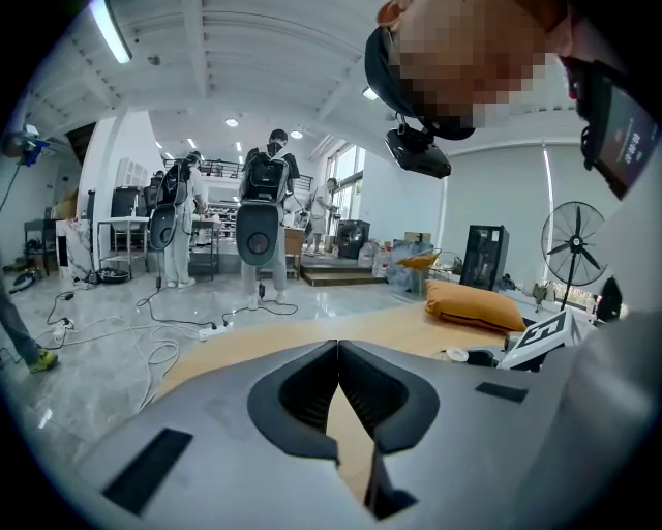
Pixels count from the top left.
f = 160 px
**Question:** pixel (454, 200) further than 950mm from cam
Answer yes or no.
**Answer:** yes

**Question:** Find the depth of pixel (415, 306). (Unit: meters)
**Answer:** ~0.504m

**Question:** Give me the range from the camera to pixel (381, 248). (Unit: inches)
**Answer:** ~103.1in

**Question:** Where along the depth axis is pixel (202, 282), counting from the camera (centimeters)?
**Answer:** ~151.9cm

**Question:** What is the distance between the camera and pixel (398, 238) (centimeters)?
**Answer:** ~298.9cm

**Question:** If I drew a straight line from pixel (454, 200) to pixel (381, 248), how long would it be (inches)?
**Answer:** ~60.4in

